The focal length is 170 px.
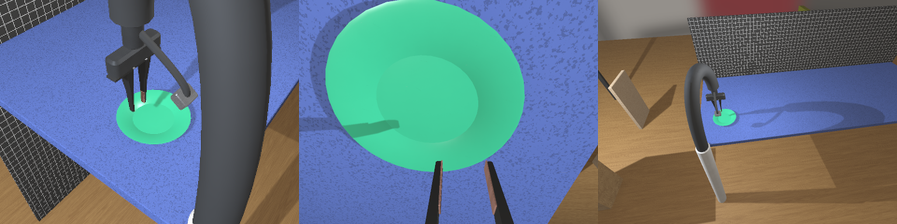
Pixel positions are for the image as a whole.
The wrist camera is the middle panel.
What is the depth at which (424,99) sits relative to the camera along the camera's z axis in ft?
0.51

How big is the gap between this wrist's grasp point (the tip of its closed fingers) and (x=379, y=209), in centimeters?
24.9

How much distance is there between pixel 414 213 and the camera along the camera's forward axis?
0.29 m

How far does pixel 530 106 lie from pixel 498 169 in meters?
0.10

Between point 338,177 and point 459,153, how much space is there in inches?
7.26

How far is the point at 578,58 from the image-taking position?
13.3 centimetres

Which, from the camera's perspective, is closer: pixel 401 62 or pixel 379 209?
pixel 401 62

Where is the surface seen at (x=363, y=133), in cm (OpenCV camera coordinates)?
(-8.7, 2.2, 17.1)

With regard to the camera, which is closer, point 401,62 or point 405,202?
point 401,62

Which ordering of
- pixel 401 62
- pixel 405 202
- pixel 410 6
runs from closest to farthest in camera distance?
pixel 410 6, pixel 401 62, pixel 405 202

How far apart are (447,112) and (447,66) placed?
4.5 centimetres

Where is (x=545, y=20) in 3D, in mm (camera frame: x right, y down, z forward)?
(70, -65, 119)

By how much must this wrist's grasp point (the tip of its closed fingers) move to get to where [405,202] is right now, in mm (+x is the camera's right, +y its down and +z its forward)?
(-81, 108, 148)

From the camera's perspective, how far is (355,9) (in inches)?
4.73

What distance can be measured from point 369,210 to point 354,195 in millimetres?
50

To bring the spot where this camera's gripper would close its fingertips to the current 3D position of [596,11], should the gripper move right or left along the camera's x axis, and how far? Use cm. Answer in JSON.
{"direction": "right", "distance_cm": 9.1}

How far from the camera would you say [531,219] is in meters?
0.29

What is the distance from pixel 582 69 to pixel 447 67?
11.2 cm

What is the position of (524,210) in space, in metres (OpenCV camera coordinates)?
(0.123, 0.162, 0.271)

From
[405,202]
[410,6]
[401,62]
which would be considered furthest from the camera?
[405,202]

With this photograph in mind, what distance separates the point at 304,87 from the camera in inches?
6.22

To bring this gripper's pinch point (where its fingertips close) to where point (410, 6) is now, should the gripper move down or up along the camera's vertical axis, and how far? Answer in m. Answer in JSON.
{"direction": "up", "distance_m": 0.106}

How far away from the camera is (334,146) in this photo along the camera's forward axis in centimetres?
20.3

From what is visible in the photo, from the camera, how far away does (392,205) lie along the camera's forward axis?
0.28 metres

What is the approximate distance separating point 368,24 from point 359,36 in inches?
0.45

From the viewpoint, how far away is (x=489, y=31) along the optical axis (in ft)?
0.36
